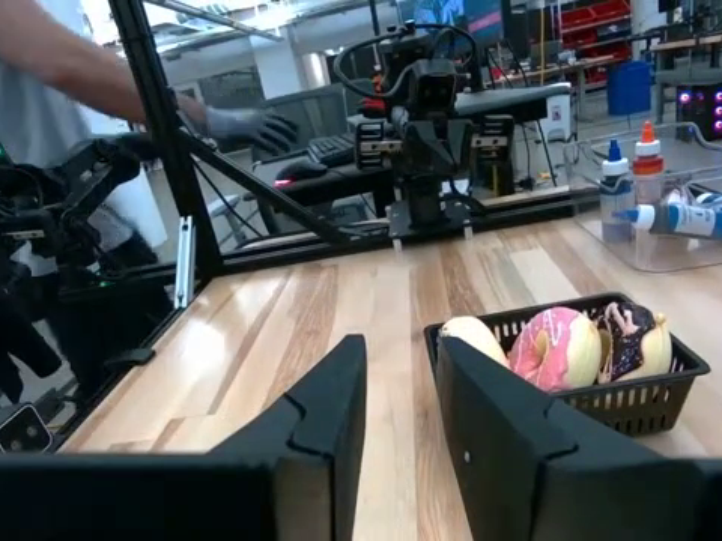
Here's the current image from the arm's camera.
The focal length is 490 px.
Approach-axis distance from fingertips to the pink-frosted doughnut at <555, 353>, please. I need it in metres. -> Counting only the direction the gripper points, the pink-frosted doughnut at <555, 353> is ahead of the jaw tips by 0.179 metres.
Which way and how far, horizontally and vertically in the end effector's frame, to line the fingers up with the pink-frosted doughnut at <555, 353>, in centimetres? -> The sideways and vertical offset from the gripper's axis to the pink-frosted doughnut at <555, 353> is 11.7 centimetres to the right and 10.3 centimetres down.
